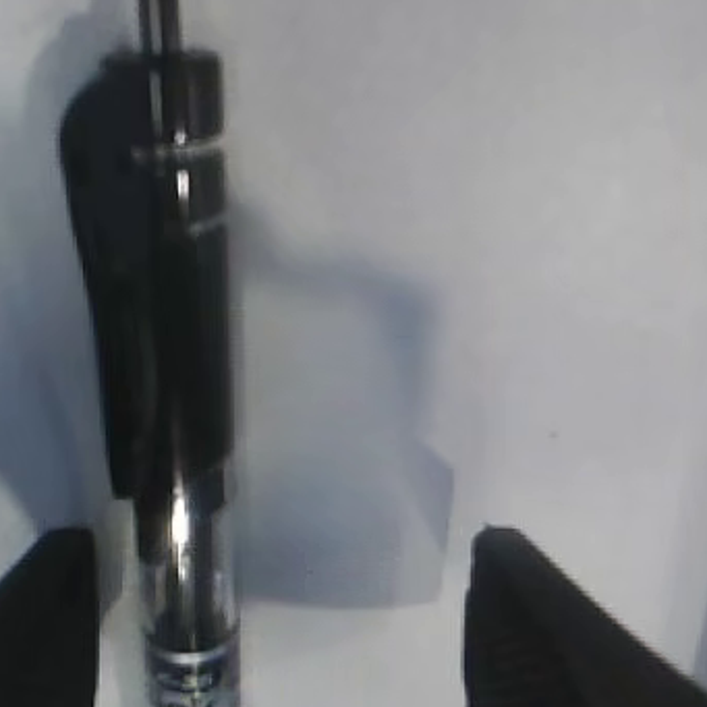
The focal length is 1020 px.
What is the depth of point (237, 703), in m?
0.124
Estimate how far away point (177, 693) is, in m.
0.119
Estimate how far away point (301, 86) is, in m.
0.105
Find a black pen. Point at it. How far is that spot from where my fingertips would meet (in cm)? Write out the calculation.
Where the fingertips would meet: pixel (283, 603), depth: about 12.0 cm
Black pen: pixel (175, 473), depth: about 10.9 cm
Ahead = object depth - fingertip depth = 10.9 - 12.0 = -1.1 cm
Right of the fingertips: about -1.2 cm
Down from the fingertips: about -1.7 cm
Distance = sqrt(ahead^2 + right^2 + down^2) = sqrt((-1.1)^2 + (-1.2)^2 + (-1.7)^2) = 2.4 cm
